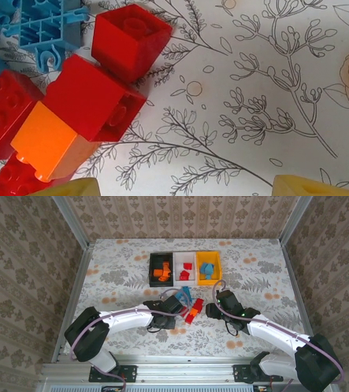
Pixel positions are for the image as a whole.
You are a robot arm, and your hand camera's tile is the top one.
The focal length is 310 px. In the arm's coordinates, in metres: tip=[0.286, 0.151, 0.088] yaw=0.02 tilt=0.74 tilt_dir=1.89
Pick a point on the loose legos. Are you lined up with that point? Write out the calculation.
Loose legos: pixel (90, 98)
Where the gripper would land if lowered vertically: (222, 174)
Offset right in the picture ≈ -0.062 m
Offset up in the picture ≈ 0.040 m
Picture right, in the arm's axes = (cos(yaw), sin(yaw)) = (cos(0.02), sin(0.02)) = (1.000, 0.020)
Picture up, in the arm's axes = (-sin(yaw), cos(yaw)) = (-0.020, 1.000)
Move = offset right × picture right + offset up × picture up = -0.062 × (1.000, 0.020) + 0.040 × (-0.020, 1.000) = (-0.063, 0.039) m
Target = tip + move = (0.286, 0.151) + (-0.063, 0.039) = (0.223, 0.190) m
Length of the move = √((-0.063)² + 0.039²) = 0.074 m
Lined up (within 0.02 m)? 0.074 ≥ 0.02, so no
